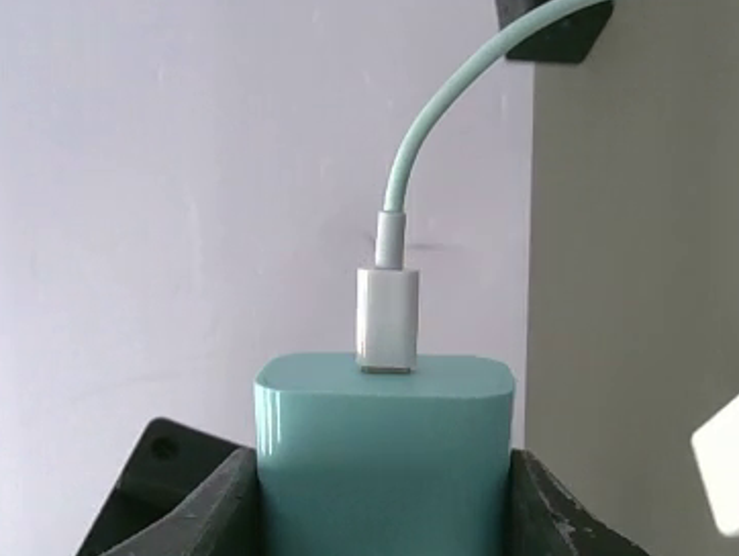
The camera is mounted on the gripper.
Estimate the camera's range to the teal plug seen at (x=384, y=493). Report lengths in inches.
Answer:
~4.9 in.
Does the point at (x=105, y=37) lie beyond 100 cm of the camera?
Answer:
No.
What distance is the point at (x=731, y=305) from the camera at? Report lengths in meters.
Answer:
~0.402 m.
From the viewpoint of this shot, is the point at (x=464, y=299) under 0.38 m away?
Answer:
No.
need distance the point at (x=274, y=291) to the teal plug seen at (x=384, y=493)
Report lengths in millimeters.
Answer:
~626 mm.
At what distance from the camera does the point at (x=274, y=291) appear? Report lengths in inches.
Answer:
~29.3 in.
